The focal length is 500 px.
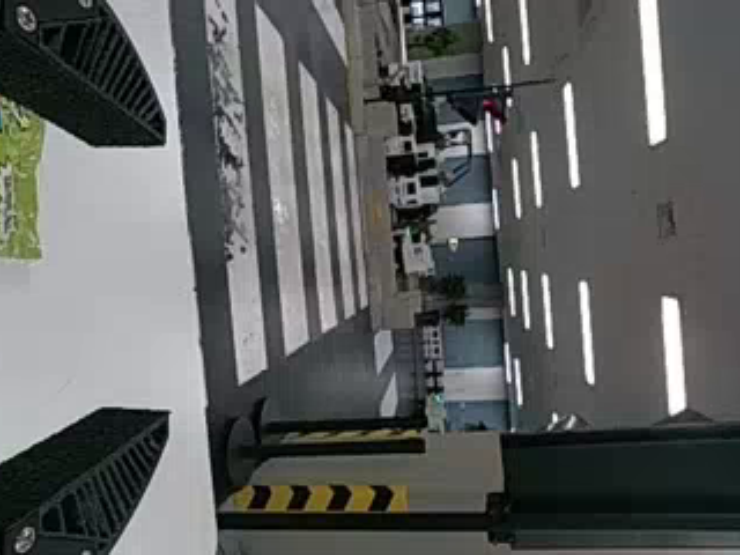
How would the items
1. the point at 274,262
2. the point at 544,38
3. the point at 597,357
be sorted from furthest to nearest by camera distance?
the point at 544,38 → the point at 597,357 → the point at 274,262

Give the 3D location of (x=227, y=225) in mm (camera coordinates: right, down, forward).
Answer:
(-712, -260, 2480)

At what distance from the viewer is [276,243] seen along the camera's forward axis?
3.17m

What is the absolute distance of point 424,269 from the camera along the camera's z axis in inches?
373.68

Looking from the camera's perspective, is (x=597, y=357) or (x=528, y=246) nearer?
(x=597, y=357)

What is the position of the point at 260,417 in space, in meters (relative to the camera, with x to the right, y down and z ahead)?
(-0.586, 0.742, 2.646)

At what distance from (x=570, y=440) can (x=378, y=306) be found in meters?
5.34

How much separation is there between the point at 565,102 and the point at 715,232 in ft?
11.72

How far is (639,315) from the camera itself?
14.722ft

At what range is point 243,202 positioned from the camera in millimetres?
2703

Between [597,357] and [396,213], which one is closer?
[597,357]

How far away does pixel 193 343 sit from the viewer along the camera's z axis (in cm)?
58.3

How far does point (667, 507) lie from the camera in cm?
136.8

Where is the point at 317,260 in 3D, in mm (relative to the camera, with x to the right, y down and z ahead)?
(-435, -144, 4139)

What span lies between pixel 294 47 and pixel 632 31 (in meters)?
2.75

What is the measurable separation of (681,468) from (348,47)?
241.92 inches

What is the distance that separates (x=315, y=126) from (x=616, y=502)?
3787 mm

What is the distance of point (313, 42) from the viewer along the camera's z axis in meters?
4.59

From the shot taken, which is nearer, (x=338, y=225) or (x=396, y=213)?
(x=338, y=225)

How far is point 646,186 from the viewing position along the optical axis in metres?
4.12

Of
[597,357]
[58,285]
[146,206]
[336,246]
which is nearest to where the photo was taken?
[58,285]

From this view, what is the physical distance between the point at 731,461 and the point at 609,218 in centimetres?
409.4

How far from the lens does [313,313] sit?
153.87 inches
